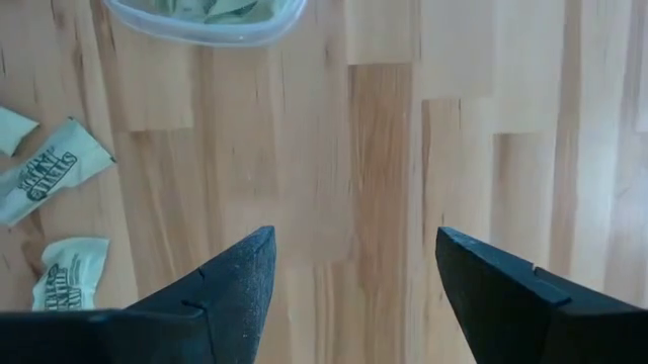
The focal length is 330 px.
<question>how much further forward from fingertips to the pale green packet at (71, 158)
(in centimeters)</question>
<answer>7.0</answer>
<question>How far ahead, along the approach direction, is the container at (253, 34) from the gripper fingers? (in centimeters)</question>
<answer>9.8</answer>
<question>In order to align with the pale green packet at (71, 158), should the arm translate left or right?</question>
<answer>left</answer>
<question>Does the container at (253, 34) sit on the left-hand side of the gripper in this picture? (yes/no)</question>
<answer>Yes</answer>
